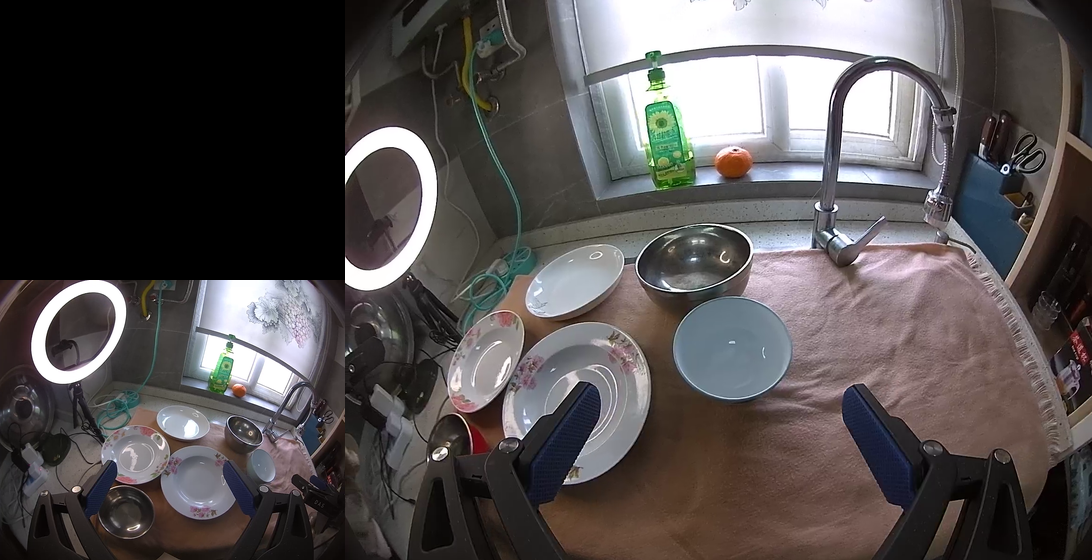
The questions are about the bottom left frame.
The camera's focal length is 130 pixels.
Prompt: From where this photo was taken, how far away is the spot at (158, 396)? Give it in centimeters. Digits only.
Response: 64.6

Prompt: Next: depth of the spot at (269, 414) minus depth of the pink-rose plate @ (136, 452). Give it in centimeters. Digits only.
Response: 23.9

Prompt: Estimate the true distance between the small steel bowl @ (126, 511) and the spot at (269, 414). Give it in centimeters. Digits only.
Response: 78.5

Prompt: Is the large floral plate @ (197, 481) nearer the camera than the small steel bowl @ (126, 511), or is it the reverse?
Response: small steel bowl

Prompt: How far are the large floral plate @ (197, 481) and the pink-rose plate @ (136, 452) from each other? Give it in centimeters. Digits only.
Response: 18.2

